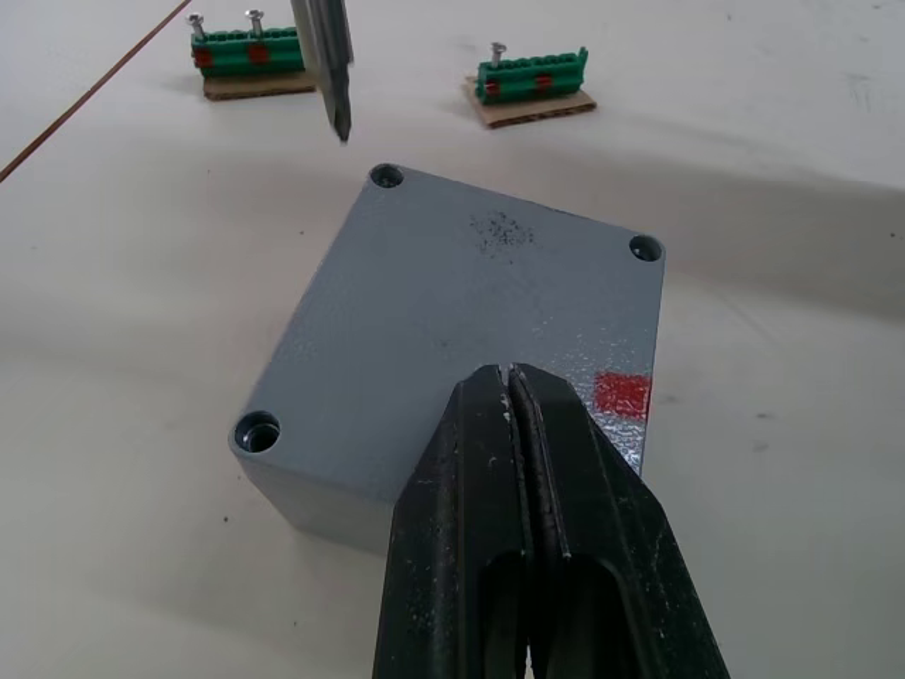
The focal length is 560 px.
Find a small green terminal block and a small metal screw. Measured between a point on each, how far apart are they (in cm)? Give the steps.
Small green terminal block: pixel (506, 81), depth ≈ 22.1 cm
Small metal screw: pixel (256, 27), depth ≈ 20.8 cm
Offset across the image ≈ 9.6 cm
Depth offset = 22.1 − 20.8 = 1.3 cm
Total distance = √(offset across the image² + depth offset²) = √(9.6² + 1.3²) = 9.7 cm
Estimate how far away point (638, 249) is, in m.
0.128
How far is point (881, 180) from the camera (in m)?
0.231
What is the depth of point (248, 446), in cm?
9.5
